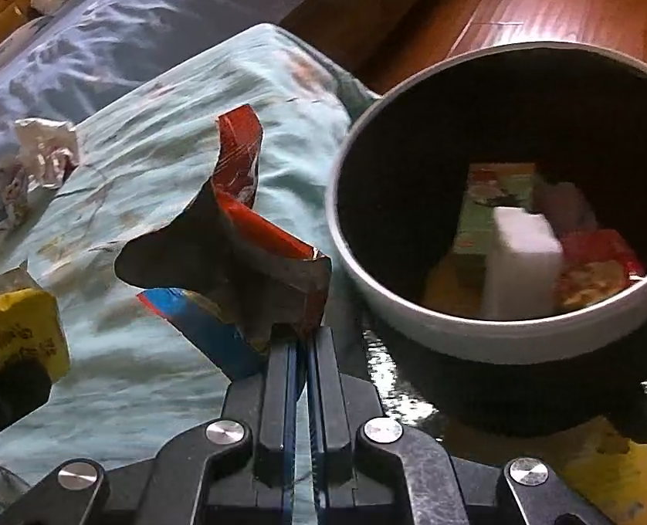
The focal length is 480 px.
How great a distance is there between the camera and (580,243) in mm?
239

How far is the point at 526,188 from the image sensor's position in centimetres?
29.0

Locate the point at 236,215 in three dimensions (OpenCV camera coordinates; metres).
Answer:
(-0.022, -0.012, 0.119)

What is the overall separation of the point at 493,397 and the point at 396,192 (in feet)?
0.48

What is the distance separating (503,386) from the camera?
0.19m

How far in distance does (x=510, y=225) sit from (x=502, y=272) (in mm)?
22

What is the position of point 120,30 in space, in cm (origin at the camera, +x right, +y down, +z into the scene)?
(-32.7, -37.2, 65.5)

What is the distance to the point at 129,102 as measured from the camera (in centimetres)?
43.9

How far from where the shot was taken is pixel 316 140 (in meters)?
0.30

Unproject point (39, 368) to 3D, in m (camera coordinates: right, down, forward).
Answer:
(-0.103, 0.042, 0.150)

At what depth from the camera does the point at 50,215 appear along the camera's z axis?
0.36m

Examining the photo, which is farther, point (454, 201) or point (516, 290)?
point (454, 201)

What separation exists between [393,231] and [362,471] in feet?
0.72

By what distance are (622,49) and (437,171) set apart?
3.146 feet

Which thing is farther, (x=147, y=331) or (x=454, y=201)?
(x=454, y=201)

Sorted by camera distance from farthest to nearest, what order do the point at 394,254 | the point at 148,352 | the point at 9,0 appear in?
1. the point at 9,0
2. the point at 394,254
3. the point at 148,352

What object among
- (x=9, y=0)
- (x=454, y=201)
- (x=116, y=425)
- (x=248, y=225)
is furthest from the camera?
(x=9, y=0)

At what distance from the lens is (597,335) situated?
0.520 ft

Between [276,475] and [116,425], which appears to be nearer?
[276,475]

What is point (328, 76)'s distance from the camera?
0.41 m

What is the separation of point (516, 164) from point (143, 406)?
273 millimetres

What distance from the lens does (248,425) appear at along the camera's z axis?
84mm

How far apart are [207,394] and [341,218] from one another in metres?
0.11
